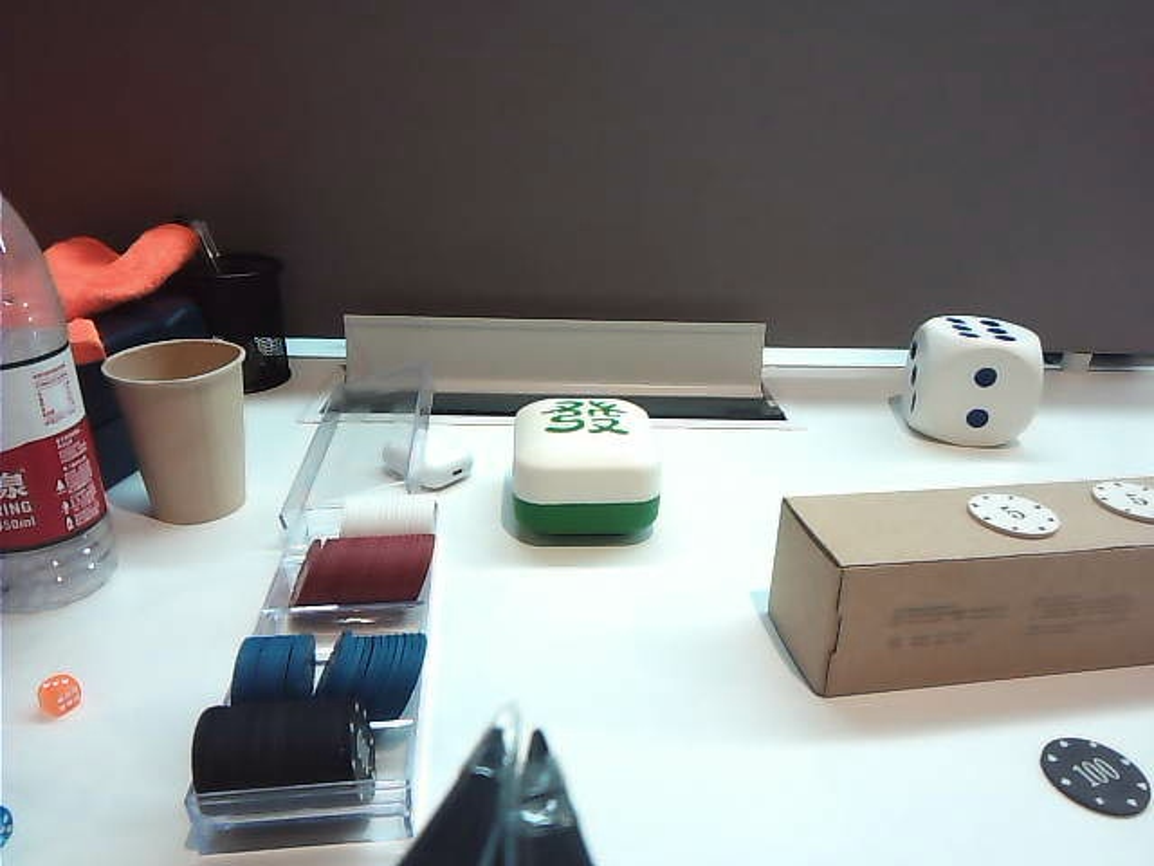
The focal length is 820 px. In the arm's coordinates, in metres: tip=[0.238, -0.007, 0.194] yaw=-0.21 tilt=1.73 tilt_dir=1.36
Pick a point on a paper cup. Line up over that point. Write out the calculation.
Paper cup: at (175, 426)
Spot straight below the gripper: below the picture
Offset right in the picture ≈ -0.227 m
Offset up in the picture ≈ 0.355 m
Picture right, in the arm's axes = (cos(yaw), sin(yaw)) = (cos(-0.21), sin(-0.21)) = (0.978, -0.208)
Picture up, in the arm's axes = (-sin(yaw), cos(yaw)) = (0.208, 0.978)
Move = offset right · picture right + offset up · picture up = -0.227 · (0.978, -0.208) + 0.355 · (0.208, 0.978) = (-0.148, 0.394) m
Target = tip + move = (0.238, -0.007) + (-0.148, 0.394) = (0.090, 0.387) m
Distance to move = √((-0.148)² + 0.394²) = 0.421 m
Lined up before moving (within 0.02 m)? 0.421 ≥ 0.02, so no
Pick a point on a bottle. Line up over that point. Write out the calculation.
Bottle: at (42, 453)
Spot straight below the gripper: below the picture
Offset right in the picture ≈ -0.248 m
Offset up in the picture ≈ 0.276 m
Picture right, in the arm's axes = (cos(yaw), sin(yaw)) = (cos(-0.21), sin(-0.21)) = (0.978, -0.208)
Picture up, in the arm's axes = (-sin(yaw), cos(yaw)) = (0.208, 0.978)
Move = offset right · picture right + offset up · picture up = -0.248 · (0.978, -0.208) + 0.276 · (0.208, 0.978) = (-0.185, 0.322) m
Target = tip + move = (0.238, -0.007) + (-0.185, 0.322) = (0.053, 0.315) m
Distance to move = √((-0.185)² + 0.322²) = 0.371 m
Lined up before moving (within 0.02 m)? 0.371 ≥ 0.02, so no
